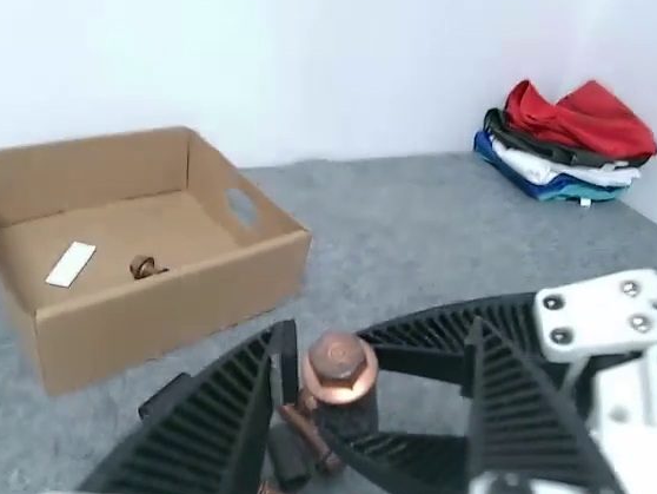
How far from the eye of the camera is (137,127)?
519mm

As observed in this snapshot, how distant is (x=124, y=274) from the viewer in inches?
16.31

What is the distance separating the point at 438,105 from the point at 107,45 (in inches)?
15.96

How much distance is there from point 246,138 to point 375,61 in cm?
17.2

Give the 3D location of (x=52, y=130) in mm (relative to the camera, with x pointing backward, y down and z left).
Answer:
(-482, -105, 249)

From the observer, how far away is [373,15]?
0.573m

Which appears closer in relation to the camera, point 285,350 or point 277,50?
point 285,350

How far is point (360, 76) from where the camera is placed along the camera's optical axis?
0.608m

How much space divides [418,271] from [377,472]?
1.196 ft

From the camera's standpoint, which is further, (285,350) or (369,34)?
(369,34)

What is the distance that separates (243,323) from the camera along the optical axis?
0.401 metres

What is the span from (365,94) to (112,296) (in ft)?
1.374

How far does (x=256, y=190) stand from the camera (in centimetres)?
44.0

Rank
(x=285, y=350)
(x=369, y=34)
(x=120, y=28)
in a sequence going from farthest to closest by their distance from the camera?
(x=369, y=34) → (x=120, y=28) → (x=285, y=350)

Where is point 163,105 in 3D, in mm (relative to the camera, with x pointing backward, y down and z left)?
(-519, -138, 161)

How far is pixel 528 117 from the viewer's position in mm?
706

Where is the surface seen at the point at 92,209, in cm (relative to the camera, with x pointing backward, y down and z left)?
(-47.2, -3.3, 20.9)

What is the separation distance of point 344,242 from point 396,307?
9.3cm

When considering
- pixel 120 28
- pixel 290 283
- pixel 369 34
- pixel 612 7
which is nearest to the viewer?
pixel 290 283

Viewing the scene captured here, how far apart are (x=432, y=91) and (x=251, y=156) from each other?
9.86 inches

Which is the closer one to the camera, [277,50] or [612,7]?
[277,50]

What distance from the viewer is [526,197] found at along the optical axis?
2.211ft

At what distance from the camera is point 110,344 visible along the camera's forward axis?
0.324m
